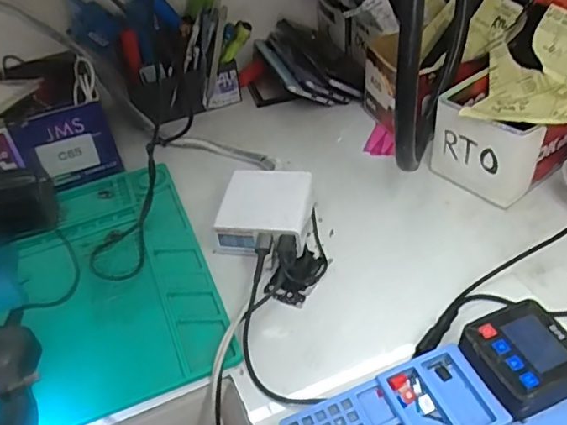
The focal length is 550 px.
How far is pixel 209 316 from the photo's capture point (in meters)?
0.49

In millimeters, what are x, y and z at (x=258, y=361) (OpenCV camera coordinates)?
(-21, 125, 466)

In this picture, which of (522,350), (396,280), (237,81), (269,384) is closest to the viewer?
(522,350)

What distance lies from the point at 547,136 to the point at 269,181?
10.74 inches

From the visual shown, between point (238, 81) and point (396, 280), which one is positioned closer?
point (396, 280)

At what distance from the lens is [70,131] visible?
594mm

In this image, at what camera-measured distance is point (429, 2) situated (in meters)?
0.65

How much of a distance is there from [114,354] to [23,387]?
12.7 cm

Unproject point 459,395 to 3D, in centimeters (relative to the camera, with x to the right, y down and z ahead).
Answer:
(12.9, 13.5, 40.9)

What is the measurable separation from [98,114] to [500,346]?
0.45 metres

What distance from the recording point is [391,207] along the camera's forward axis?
572 mm

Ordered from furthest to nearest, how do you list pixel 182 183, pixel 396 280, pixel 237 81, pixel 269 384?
pixel 237 81, pixel 182 183, pixel 396 280, pixel 269 384

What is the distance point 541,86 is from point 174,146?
1.345 feet

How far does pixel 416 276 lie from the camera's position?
49.9 centimetres

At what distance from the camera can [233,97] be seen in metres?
0.74

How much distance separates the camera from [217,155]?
65.9cm

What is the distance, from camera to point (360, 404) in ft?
1.33

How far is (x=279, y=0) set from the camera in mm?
770

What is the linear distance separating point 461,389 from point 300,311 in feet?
0.48

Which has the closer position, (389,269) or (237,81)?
(389,269)

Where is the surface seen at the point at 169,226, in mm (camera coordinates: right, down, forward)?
(-119, 14, 574)

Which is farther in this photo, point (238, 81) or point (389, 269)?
point (238, 81)

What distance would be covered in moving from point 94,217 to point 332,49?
0.40 metres
